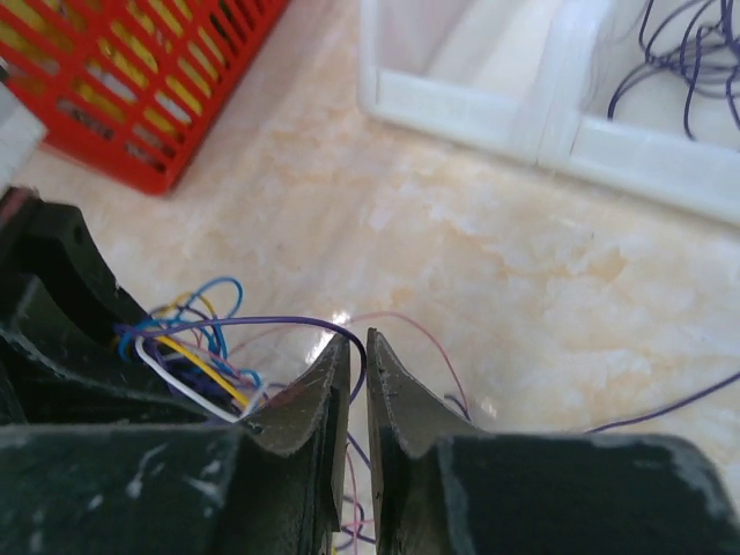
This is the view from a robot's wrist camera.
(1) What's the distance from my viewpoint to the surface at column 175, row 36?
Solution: Estimated at 12.3 in.
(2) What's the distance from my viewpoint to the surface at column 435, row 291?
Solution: Estimated at 10.3 in.
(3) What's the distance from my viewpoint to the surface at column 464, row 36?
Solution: Estimated at 12.4 in.
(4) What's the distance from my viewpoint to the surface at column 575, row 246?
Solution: Estimated at 9.5 in.
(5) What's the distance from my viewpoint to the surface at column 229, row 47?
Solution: Estimated at 14.2 in.
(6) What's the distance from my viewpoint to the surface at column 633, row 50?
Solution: Estimated at 9.8 in.
